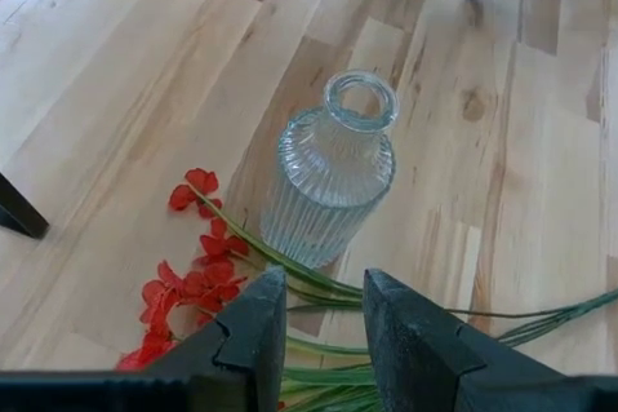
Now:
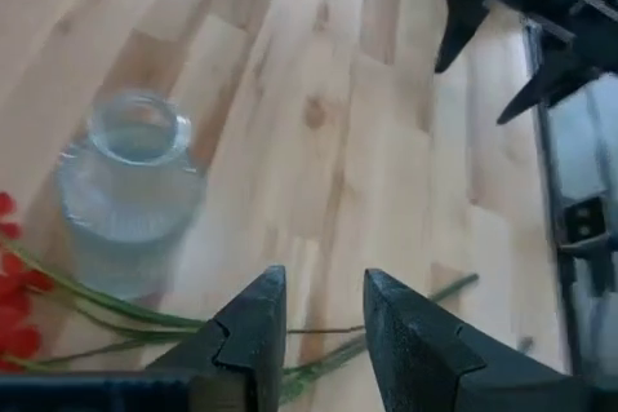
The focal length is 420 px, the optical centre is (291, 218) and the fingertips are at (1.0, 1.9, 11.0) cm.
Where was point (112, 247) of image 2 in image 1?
[322, 209]
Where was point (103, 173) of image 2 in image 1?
[327, 139]
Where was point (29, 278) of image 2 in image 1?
[231, 244]
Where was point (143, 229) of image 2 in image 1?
[351, 193]
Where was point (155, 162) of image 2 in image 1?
[374, 130]
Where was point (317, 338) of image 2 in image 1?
[485, 320]
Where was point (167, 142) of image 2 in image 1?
[383, 114]
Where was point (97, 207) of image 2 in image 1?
[316, 171]
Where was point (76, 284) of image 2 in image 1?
[269, 251]
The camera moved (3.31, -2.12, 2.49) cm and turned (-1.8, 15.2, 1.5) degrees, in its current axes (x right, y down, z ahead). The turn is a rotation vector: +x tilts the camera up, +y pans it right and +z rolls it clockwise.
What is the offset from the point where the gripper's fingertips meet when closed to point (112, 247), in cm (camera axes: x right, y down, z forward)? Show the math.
Match in image 1: (322, 209)
Lens distortion: small
Corrected for the turn = (322, 209) rotated by (1.8, -15.2, -1.5) degrees = (209, 196)
Shift in x = 209 - 112 = 97 px
Pixels from centre = 209 - 291 = -82 px
Depth = (focal length * move right - pixels from centre * move ahead) / shift = (420 * 3.31 - (-82) * 2.49) / 97 = (1390.2 - (-204.18)) / 97 = 1594.38 / 97 = 16.4 cm
Right of the camera = (x - centre x) * depth / focal length = (112 - 291) * 16.4 / 420 = -7.0 cm
Down from the camera = (y - centre y) * depth / focal length = (247 - 218) * 16.4 / 420 = 1.1 cm
Offset = (right, down, depth) - fingertips = (-7.0, 1.1, 16.4) - (1.0, 1.9, 11.0) = (-8.0, -0.8, 5.4) cm
Between the fingers? no
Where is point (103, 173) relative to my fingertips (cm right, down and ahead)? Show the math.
Match in image 1: (327, 139)
Lens distortion: small
Corrected for the turn = (327, 139) rotated by (1.8, -15.2, -1.5) degrees = (212, 125)
Shift in x = 212 - 103 = 109 px
Pixels from centre = 212 - 291 = -79 px
Depth = (focal length * move right - pixels from centre * move ahead) / shift = (420 * 3.31 - (-79) * 2.49) / 109 = (1390.2 - (-196.71)) / 109 = 1586.91 / 109 = 14.6 cm
Right of the camera = (x - centre x) * depth / focal length = (103 - 291) * 14.6 / 420 = -6.5 cm
Down from the camera = (y - centre y) * depth / focal length = (173 - 218) * 14.6 / 420 = -1.6 cm
Offset = (right, down, depth) - fingertips = (-6.5, -1.6, 14.6) - (1.0, 1.9, 11.0) = (-7.5, -3.5, 3.6) cm
Between the fingers? no
